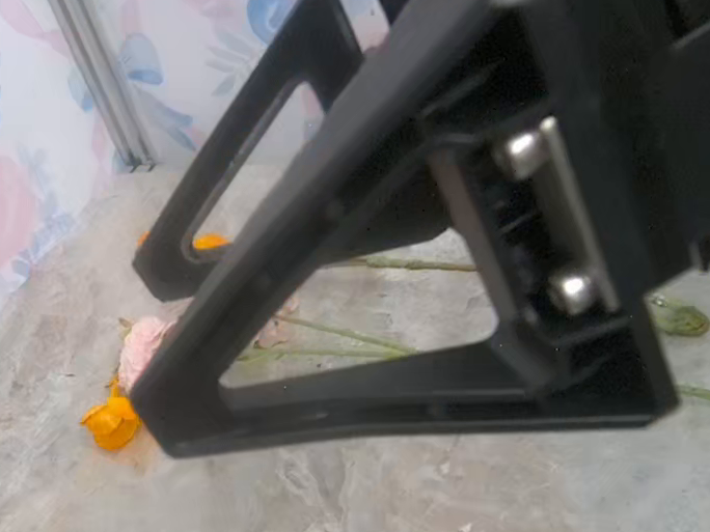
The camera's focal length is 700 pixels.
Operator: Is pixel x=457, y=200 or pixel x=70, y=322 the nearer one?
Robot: Pixel x=457, y=200
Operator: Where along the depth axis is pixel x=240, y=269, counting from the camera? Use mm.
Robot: Approximately 113mm
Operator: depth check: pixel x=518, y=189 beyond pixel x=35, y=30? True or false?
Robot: False
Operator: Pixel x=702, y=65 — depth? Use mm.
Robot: Approximately 111mm
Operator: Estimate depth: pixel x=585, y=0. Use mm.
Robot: Approximately 102mm
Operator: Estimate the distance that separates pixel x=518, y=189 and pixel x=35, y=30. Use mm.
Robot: Approximately 810mm
